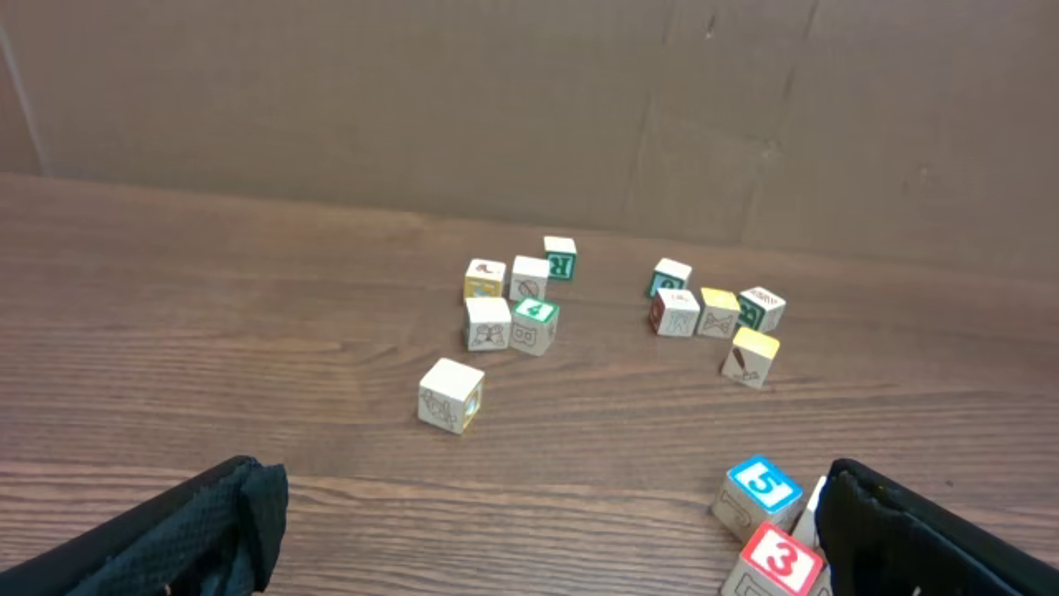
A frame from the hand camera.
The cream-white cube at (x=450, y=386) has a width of 3.8 centimeters.
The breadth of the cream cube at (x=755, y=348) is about 2.9 centimeters.
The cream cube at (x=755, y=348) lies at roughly 39.9 centimeters from the camera.
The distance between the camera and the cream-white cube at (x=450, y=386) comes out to 31.9 centimeters.
